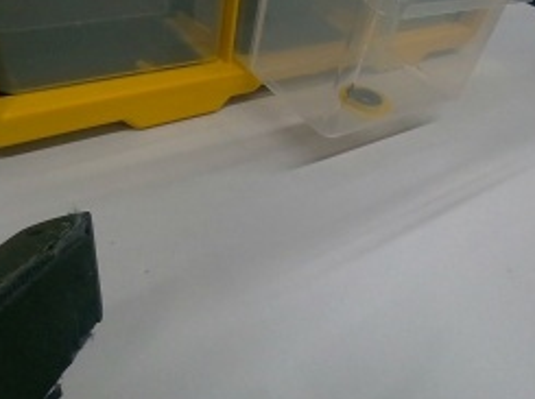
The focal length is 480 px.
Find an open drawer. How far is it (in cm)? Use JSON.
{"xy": [372, 35], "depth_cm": 20.5}
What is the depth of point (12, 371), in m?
0.063
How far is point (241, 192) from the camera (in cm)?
23.1
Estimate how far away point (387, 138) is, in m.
0.292
